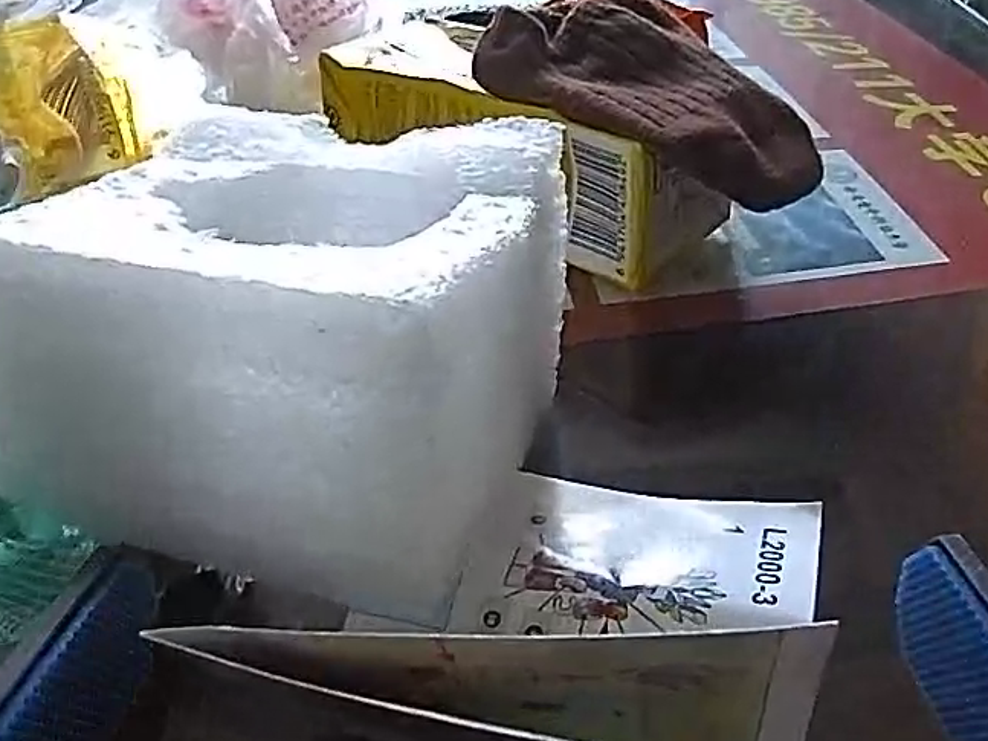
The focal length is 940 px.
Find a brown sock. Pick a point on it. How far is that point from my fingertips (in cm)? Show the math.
Where the fingertips would meet: pixel (529, 551), depth ≈ 12.9 cm
Brown sock: pixel (607, 58), depth ≈ 22.8 cm
Forward = object depth − fingertip depth = 22.8 − 12.9 = 9.9 cm
Right of the fingertips ≈ 2.0 cm
Down from the fingertips ≈ -9.4 cm
Total distance = √(forward² + right² + down²) = √(9.9² + 2.0² + (-9.4)²) = 13.8 cm
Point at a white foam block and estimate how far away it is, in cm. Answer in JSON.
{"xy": [277, 347], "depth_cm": 11.7}
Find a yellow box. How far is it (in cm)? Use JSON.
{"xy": [403, 78], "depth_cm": 24.9}
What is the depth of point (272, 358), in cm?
11.8
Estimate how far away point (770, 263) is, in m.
0.23
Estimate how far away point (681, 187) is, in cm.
21.9
